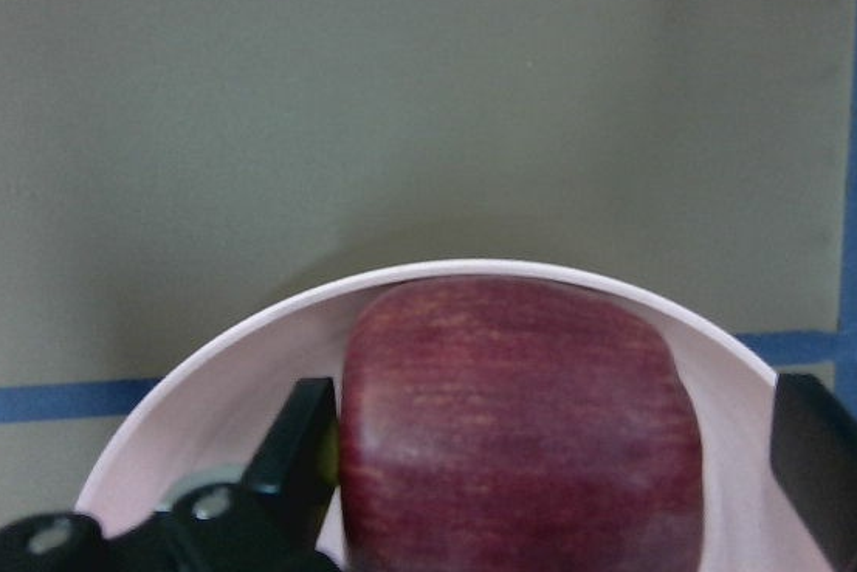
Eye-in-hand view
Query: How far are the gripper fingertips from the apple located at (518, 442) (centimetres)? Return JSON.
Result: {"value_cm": 3.6}
